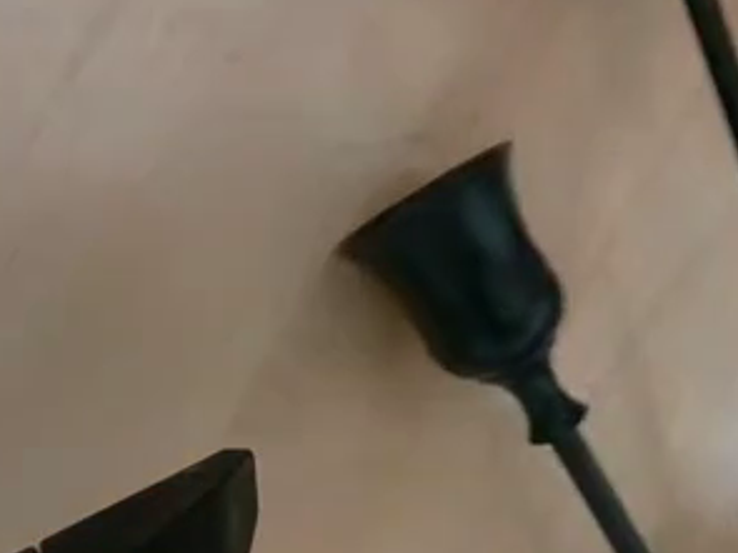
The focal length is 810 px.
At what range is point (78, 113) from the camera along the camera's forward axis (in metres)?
0.128

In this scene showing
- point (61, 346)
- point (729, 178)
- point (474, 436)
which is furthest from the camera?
point (729, 178)

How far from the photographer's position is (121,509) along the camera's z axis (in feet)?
0.279

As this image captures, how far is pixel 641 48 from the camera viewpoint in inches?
6.46

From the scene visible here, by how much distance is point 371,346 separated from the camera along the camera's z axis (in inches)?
5.68

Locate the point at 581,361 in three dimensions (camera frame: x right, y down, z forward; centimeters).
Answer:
(4.3, 1.7, 16.0)

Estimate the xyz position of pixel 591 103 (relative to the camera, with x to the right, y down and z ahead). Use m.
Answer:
(0.044, -0.034, 0.160)

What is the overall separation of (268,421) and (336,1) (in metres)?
0.072

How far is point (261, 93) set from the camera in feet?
0.452

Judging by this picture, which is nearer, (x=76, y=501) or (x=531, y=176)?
(x=76, y=501)

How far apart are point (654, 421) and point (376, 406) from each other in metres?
0.063

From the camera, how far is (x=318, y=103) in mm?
141

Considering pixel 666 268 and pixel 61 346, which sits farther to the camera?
pixel 666 268

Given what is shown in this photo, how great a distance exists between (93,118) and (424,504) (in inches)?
3.41

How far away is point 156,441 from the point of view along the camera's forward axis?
13.2 centimetres

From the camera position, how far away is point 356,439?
0.471 ft

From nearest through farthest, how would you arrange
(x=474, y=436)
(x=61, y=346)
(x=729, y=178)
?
(x=61, y=346) < (x=474, y=436) < (x=729, y=178)

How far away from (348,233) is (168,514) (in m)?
0.070

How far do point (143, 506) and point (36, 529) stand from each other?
51 mm

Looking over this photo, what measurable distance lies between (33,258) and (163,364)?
0.025 metres

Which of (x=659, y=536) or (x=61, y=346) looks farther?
(x=659, y=536)

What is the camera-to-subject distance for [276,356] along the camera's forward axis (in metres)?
0.139

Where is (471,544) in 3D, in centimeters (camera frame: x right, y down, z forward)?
(2.0, 5.2, 15.3)
